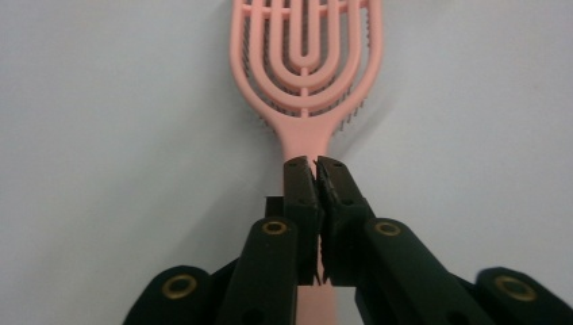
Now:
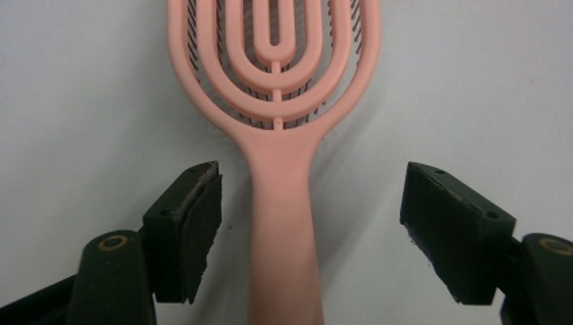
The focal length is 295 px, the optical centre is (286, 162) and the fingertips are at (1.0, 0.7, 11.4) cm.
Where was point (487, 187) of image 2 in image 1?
[488, 177]
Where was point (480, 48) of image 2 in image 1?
[486, 59]
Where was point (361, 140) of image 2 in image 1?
[375, 133]
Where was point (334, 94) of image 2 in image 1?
[348, 90]
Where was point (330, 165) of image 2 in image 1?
[348, 152]
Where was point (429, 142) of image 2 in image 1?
[434, 137]
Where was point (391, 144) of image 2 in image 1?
[400, 137]
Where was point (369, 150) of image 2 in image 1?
[381, 142]
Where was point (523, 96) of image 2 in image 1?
[526, 101]
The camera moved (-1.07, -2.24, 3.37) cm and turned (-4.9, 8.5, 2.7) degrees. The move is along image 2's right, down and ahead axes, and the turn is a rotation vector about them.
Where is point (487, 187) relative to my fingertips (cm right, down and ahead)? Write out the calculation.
In image 1: (488, 177)
Lens distortion: small
Without the rotation = (488, 177) rotated by (4.9, -8.5, -2.7) degrees = (429, 144)
Disparity in x = 429 - 487 = -58 px
Pixels from centre = 429 - 286 = 143 px
Depth = (focal length * move right - pixels from centre * move ahead) / disparity = (295 * (-1.07) - 143 * 3.37) / (-58) = (-315.65 - 481.91) / (-58) = -797.56 / (-58) = 13.8 cm
Right of the camera = (x - centre x) * depth / focal length = (487 - 286) * 13.8 / 295 = 9.4 cm
Down from the camera = (y - centre y) * depth / focal length = (187 - 162) * 13.8 / 295 = 1.2 cm
From the fingertips = (right, down, depth) - fingertips = (9.4, 1.2, 13.8) - (1.0, 0.7, 11.4) = (8.4, 0.5, 2.4) cm
Between the fingers? no
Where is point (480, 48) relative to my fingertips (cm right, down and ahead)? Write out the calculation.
In image 1: (486, 59)
Lens distortion: small
Without the rotation = (486, 59) rotated by (4.9, -8.5, -2.7) degrees = (428, 32)
Disparity in x = 428 - 480 = -52 px
Pixels from centre = 428 - 286 = 142 px
Depth = (focal length * move right - pixels from centre * move ahead) / disparity = (295 * (-1.07) - 142 * 3.37) / (-52) = (-315.65 - 478.54) / (-52) = -794.19 / (-52) = 15.3 cm
Right of the camera ~ 10.2 cm
Down from the camera ~ -6.0 cm
From the fingertips = (right, down, depth) - fingertips = (10.2, -6.0, 15.3) - (1.0, 0.7, 11.4) = (9.2, -6.7, 3.9) cm
Between the fingers? no
